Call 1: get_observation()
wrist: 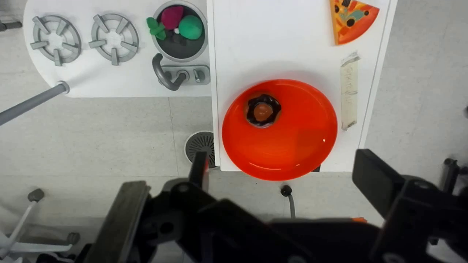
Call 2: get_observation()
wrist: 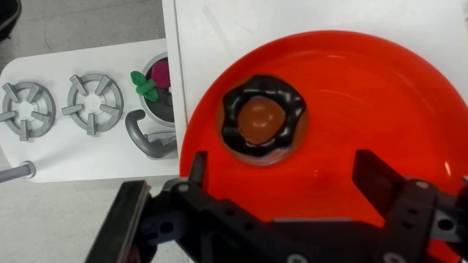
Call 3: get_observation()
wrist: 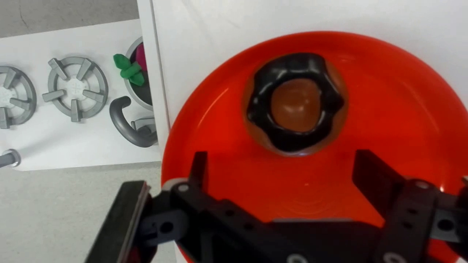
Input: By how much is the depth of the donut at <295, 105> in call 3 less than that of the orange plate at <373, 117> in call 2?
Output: 3.0 cm.
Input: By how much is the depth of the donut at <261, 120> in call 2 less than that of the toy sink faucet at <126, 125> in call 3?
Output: 26.1 cm.
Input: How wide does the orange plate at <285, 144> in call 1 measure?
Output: 18.5 cm.
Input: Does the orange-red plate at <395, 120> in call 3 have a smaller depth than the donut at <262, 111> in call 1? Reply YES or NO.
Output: YES.
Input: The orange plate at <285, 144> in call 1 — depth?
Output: 46.4 cm.
